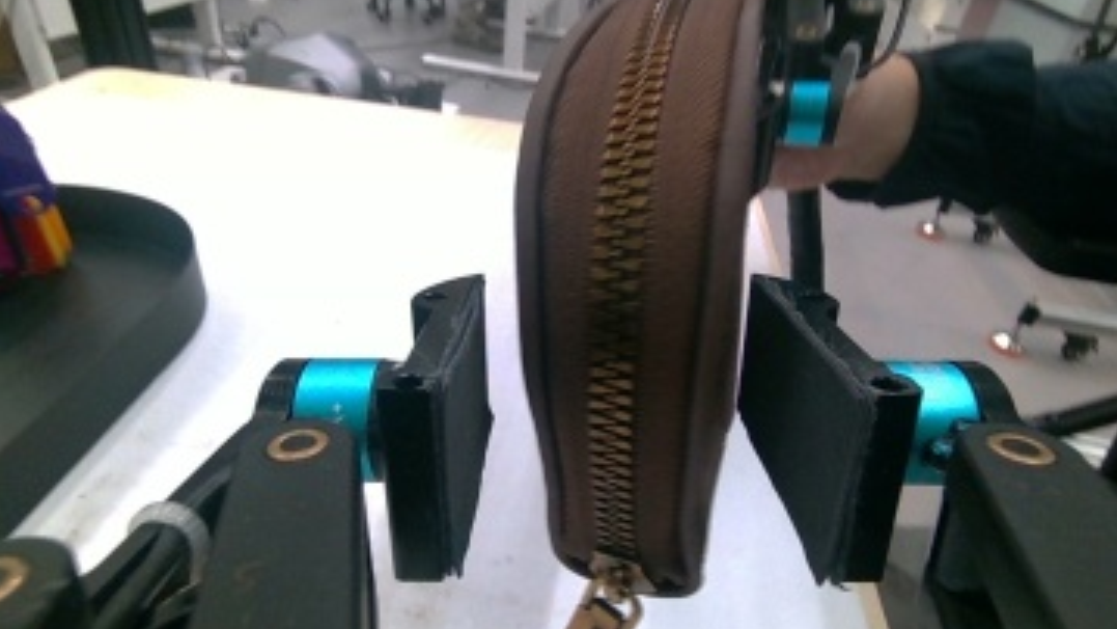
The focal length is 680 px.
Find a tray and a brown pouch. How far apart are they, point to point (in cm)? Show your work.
Tray: at (26, 362), depth ≈ 27.6 cm
Brown pouch: at (636, 185), depth ≈ 9.2 cm
Difference in the image plane ≈ 23.2 cm
Depth difference = 27.6 - 9.2 = 18.4 cm
Distance = √(difference in the image plane² + depth difference²) = √(23.2² + 18.4²) = 29.6 cm
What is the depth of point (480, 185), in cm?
45.3
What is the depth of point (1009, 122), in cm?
30.5
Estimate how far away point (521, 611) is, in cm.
21.3
